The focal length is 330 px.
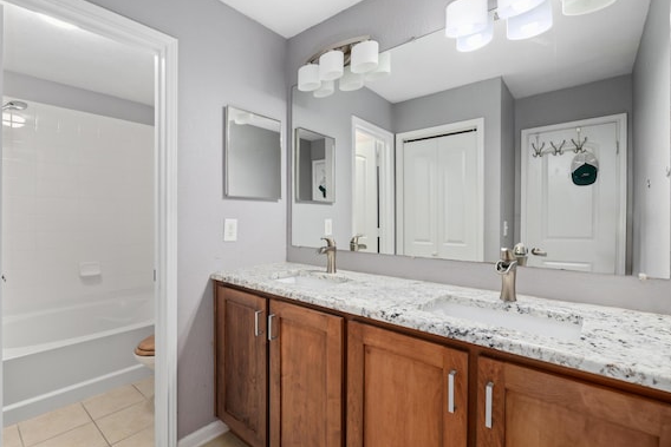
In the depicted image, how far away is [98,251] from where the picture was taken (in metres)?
2.70

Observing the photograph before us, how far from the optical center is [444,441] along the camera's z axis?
92 cm

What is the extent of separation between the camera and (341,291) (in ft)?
4.33

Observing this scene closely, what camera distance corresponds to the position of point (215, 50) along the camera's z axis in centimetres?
175

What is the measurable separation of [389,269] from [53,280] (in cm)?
260

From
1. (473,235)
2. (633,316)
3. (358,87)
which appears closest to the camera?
(633,316)

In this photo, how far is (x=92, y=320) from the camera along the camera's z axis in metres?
2.60

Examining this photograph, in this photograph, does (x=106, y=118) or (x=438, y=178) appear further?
(x=106, y=118)

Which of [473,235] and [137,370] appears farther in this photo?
[137,370]

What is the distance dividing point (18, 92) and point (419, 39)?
285cm

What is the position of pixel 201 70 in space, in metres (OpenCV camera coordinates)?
(-0.70, -0.79, 1.69)

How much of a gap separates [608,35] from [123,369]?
10.3 feet

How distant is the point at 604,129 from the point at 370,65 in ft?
3.38

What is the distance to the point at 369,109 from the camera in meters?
1.78

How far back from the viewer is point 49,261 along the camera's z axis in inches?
96.9

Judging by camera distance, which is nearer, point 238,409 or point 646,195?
point 646,195

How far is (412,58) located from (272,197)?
1071 millimetres

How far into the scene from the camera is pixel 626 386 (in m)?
0.70

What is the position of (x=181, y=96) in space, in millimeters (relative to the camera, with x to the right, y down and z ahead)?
(-763, -627, 1604)

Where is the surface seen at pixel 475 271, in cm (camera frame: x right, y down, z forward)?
(60, 21, 145)

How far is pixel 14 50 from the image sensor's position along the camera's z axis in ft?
6.71

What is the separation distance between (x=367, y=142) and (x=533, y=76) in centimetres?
75

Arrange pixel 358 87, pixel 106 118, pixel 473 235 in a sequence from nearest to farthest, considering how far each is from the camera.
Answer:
pixel 473 235 < pixel 358 87 < pixel 106 118
